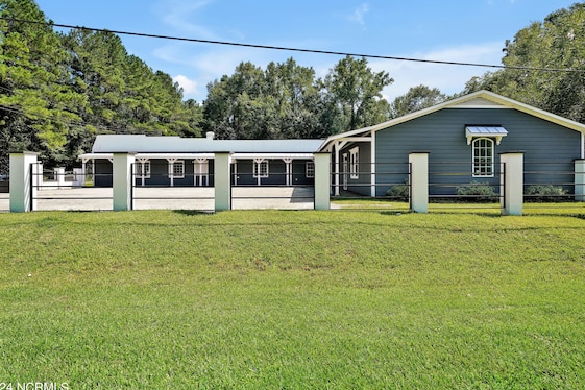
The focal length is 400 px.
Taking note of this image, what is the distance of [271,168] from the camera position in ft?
92.7

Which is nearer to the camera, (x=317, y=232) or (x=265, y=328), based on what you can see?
(x=265, y=328)

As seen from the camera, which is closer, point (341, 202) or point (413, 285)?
point (413, 285)

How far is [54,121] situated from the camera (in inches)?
1085

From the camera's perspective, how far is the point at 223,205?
8876mm

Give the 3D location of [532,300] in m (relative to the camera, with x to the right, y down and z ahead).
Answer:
(2.80, 1.23, 4.57)

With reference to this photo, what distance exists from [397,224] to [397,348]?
179 inches

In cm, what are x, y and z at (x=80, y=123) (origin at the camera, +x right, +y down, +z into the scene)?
(-1887, -641, 3628)

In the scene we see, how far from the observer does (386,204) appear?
1130cm

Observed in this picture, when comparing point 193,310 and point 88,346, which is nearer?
point 88,346

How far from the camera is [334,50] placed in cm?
933

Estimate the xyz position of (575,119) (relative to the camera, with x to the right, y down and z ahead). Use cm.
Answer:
(1387, -371, 1892)

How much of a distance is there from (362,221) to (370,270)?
189 centimetres

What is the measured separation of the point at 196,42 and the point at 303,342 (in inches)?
278

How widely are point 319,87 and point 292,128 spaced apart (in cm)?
678

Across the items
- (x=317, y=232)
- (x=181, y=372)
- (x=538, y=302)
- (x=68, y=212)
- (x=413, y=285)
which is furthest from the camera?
(x=68, y=212)

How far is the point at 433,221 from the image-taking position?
25.7 feet

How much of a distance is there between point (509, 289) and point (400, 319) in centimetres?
206

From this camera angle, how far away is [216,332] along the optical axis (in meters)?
3.68

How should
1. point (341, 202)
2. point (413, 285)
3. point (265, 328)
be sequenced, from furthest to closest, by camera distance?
point (341, 202), point (413, 285), point (265, 328)

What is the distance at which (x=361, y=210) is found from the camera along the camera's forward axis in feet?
29.6

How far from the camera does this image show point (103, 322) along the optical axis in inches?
157

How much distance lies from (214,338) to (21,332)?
1779 millimetres
